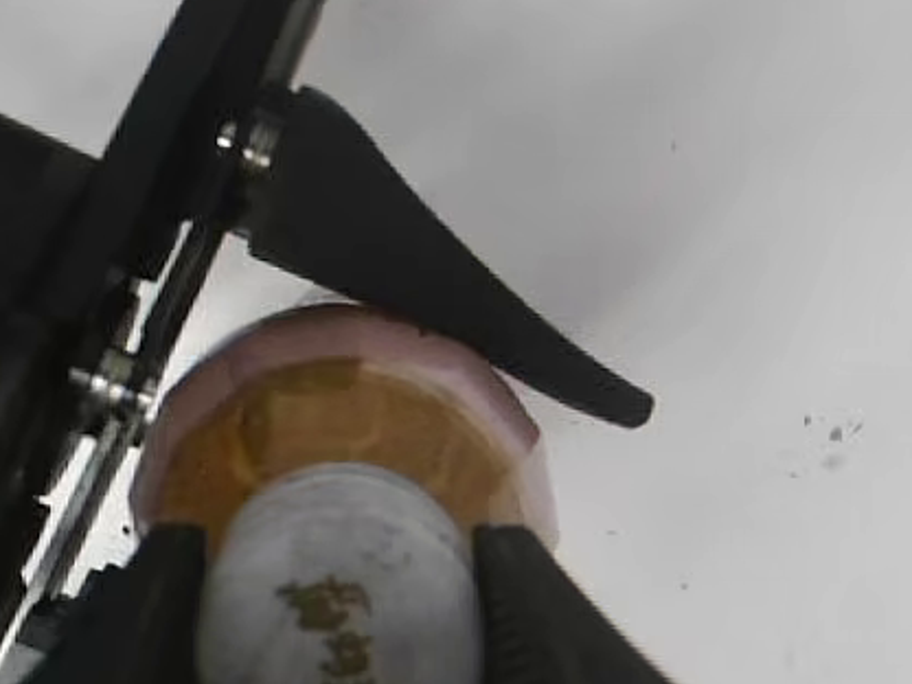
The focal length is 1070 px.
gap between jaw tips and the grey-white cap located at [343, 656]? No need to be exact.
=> Approximately 2 centimeters.
